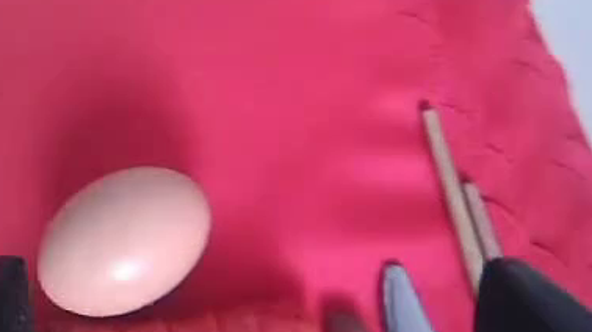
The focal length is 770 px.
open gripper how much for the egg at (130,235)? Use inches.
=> ~2.3 inches.
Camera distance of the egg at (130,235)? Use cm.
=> ~23.5 centimeters.
